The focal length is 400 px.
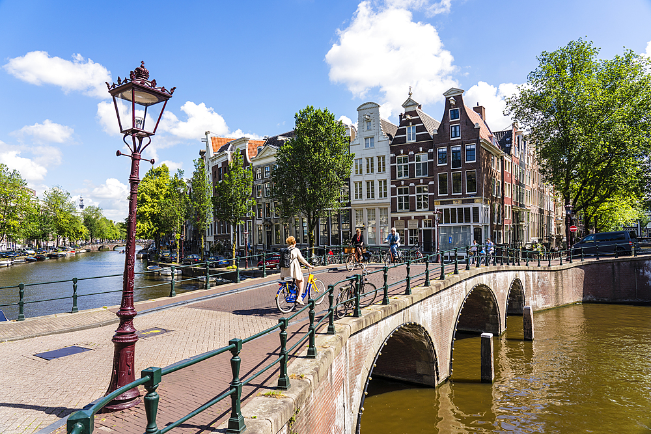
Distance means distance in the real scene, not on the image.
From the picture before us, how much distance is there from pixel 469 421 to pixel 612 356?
916cm

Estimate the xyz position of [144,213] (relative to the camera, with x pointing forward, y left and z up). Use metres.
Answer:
(53.81, 24.18, 0.44)

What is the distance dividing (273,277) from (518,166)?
35598mm

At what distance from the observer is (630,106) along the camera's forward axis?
102ft

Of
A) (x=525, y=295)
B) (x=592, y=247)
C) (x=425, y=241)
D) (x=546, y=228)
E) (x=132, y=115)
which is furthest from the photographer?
(x=546, y=228)

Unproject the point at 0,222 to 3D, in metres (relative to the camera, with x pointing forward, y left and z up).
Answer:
(55.19, 44.54, -0.71)

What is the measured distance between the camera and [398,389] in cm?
1367

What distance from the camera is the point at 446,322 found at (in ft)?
46.5

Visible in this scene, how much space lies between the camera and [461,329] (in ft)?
68.9

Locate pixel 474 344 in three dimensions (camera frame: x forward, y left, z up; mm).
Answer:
(18750, -6936, -5950)

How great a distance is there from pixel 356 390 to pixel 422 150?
2910 centimetres

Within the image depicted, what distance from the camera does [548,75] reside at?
3259 cm

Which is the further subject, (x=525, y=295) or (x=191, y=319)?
(x=525, y=295)

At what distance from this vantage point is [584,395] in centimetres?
1302

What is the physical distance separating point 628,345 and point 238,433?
20.5 meters

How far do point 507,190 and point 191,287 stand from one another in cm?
3073

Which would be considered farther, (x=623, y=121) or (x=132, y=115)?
(x=623, y=121)

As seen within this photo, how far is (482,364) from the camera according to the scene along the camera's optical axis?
14.2m

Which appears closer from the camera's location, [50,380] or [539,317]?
[50,380]

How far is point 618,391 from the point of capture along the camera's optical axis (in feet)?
43.6

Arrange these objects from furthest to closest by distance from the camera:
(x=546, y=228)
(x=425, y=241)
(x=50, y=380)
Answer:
(x=546, y=228) > (x=425, y=241) > (x=50, y=380)

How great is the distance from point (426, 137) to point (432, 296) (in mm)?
24494

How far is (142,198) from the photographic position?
178ft
